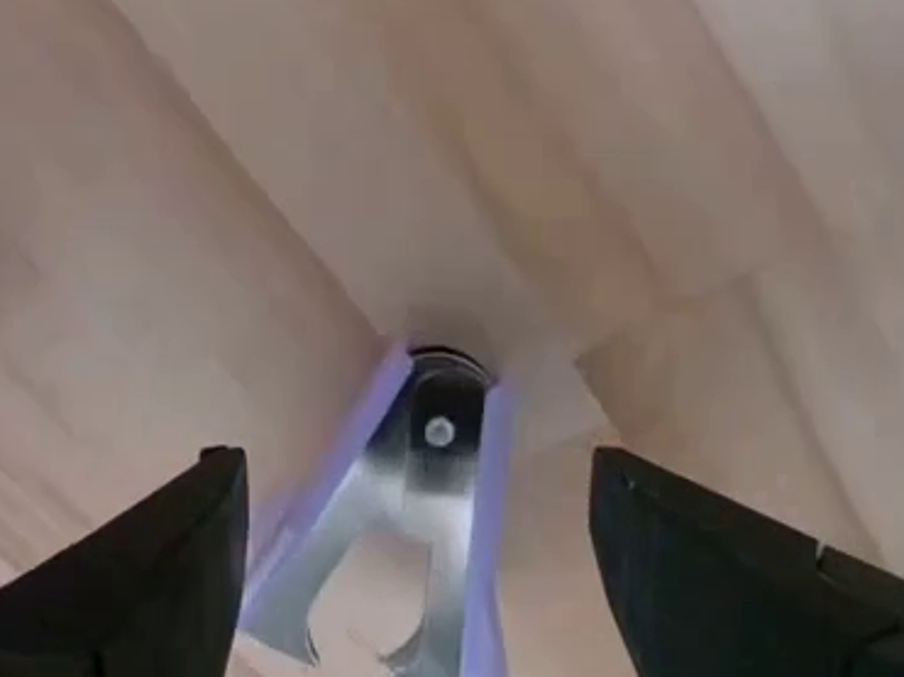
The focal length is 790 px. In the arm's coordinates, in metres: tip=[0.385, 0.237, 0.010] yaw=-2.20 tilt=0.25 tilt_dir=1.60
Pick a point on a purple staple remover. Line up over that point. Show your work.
Purple staple remover: pixel (414, 470)
Going straight down, the gripper lands at: (428, 479)
Gap right in the image ≈ -0.002 m
Gap up in the image ≈ 0.001 m
Image right, in the arm's axes = (cos(yaw), sin(yaw)) = (cos(-2.20), sin(-2.20)) = (-0.589, -0.808)
Image up, in the arm's axes = (-sin(yaw), cos(yaw)) = (0.808, -0.589)
Move = gap right × image right + gap up × image up = -0.002 × (-0.589, -0.808) + 0.001 × (0.808, -0.589) = (0.002, 0.001) m
Target = tip + move = (0.385, 0.237) + (0.002, 0.001) = (0.387, 0.238) m
Distance to move = √(0.002² + 0.001²) = 0.002 m
Lined up before moving (within 0.02 m)? 0.002 < 0.02, so yes
